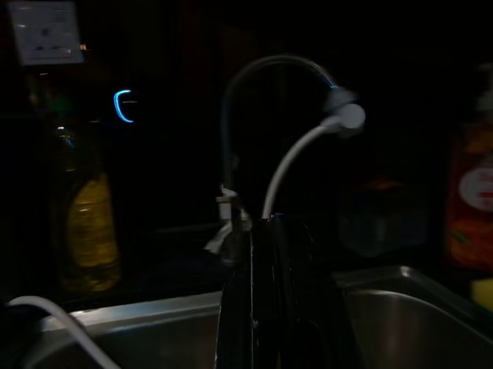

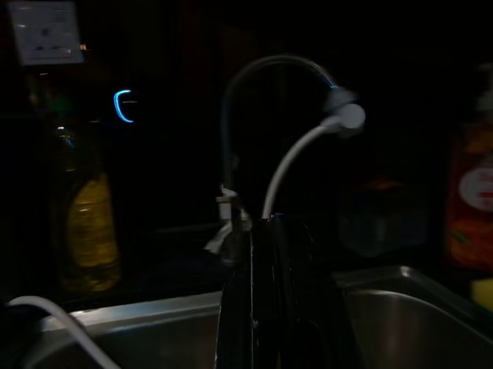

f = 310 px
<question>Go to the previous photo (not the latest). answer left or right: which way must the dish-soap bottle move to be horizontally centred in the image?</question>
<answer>right</answer>
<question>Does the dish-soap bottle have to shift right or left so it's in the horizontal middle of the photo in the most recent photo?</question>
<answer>right</answer>
